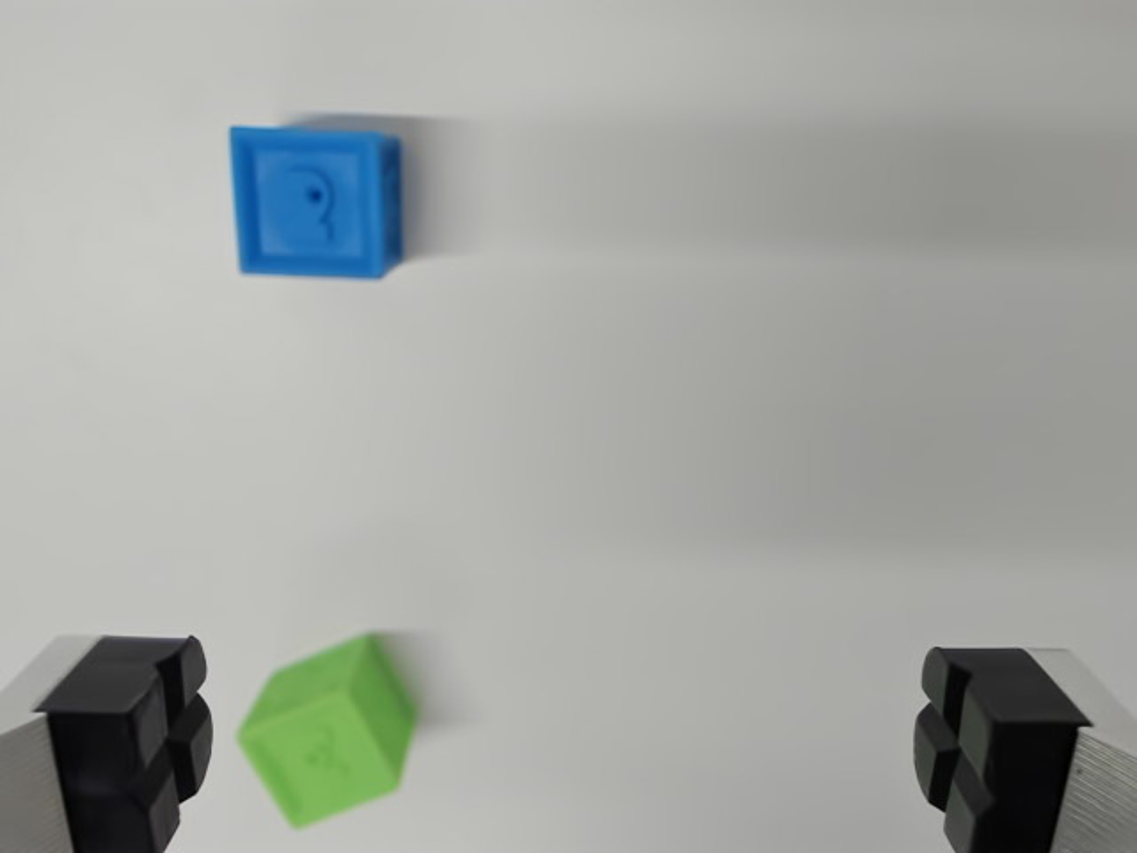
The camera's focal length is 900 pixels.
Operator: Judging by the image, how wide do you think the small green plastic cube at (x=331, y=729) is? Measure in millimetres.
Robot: It measures about 78 millimetres.
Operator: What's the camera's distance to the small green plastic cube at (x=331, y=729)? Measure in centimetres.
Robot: That's 39.9 centimetres.
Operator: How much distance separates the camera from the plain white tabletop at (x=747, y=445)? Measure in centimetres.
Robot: It's 42.2 centimetres away.
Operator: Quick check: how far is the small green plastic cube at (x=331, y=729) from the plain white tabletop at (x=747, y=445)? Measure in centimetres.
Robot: Roughly 22.7 centimetres in a straight line.
